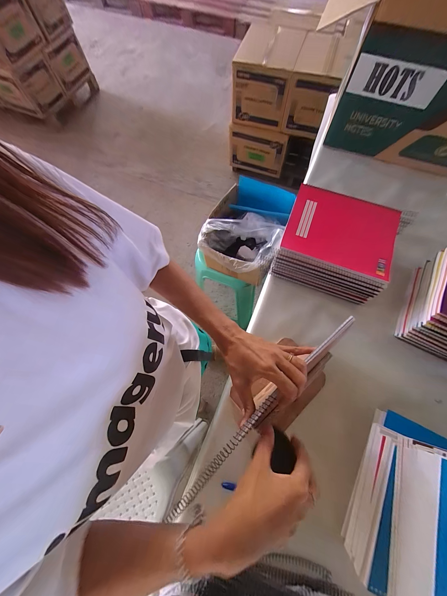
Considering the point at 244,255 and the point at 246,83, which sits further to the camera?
the point at 246,83

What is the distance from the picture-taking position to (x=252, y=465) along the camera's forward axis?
244 mm

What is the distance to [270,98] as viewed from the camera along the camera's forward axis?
110.7cm

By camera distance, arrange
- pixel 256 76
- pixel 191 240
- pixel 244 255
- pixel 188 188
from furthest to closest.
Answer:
pixel 188 188, pixel 191 240, pixel 256 76, pixel 244 255

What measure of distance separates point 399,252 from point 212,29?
246.2cm

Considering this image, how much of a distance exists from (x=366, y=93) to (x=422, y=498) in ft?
2.741

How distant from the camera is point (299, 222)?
1.789 ft

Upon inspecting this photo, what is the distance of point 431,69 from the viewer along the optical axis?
479mm

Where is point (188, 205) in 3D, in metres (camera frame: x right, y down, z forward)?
(-0.238, -0.620, 1.509)

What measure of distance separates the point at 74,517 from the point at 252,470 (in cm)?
17.5

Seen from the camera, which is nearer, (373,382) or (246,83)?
(373,382)

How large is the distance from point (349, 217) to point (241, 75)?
1064 mm

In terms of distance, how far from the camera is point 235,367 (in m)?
0.309

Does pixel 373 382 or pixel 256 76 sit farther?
pixel 256 76

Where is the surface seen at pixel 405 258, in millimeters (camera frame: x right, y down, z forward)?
(478, -100, 556)

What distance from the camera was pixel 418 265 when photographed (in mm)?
550

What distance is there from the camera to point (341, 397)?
1.528 feet

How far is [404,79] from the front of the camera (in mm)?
505

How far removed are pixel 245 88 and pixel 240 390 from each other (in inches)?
57.11

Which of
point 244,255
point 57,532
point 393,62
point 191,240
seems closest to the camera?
point 57,532

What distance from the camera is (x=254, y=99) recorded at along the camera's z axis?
1143 mm

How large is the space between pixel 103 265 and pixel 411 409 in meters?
0.639

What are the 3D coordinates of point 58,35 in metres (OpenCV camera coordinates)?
(-1.059, -1.678, 1.498)
